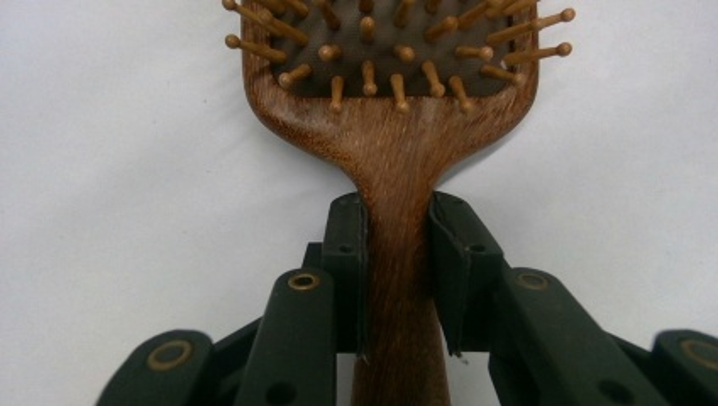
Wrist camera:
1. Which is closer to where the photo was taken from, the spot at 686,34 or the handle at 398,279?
The handle at 398,279.
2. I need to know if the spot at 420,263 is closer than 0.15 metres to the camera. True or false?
True.
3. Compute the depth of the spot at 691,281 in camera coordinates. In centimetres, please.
Approximately 11 centimetres.
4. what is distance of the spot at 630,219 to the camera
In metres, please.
Approximately 0.11 metres.
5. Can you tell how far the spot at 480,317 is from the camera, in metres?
Approximately 0.07 metres.
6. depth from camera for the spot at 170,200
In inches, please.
Approximately 4 inches.
